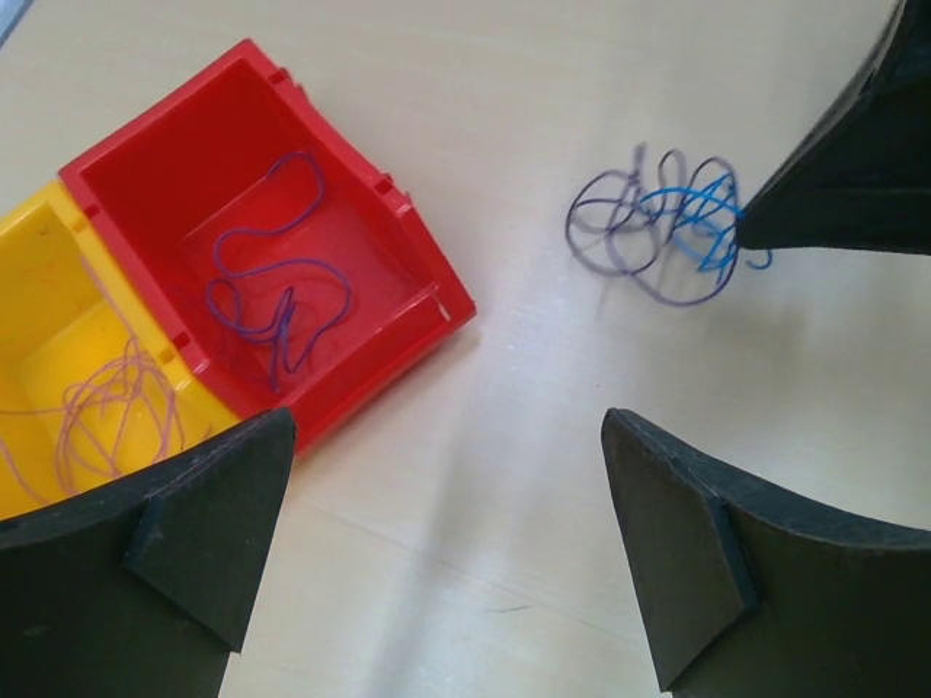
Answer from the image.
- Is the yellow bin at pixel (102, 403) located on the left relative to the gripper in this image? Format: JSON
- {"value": true}
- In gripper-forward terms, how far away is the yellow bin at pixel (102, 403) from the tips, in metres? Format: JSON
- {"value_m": 0.103}
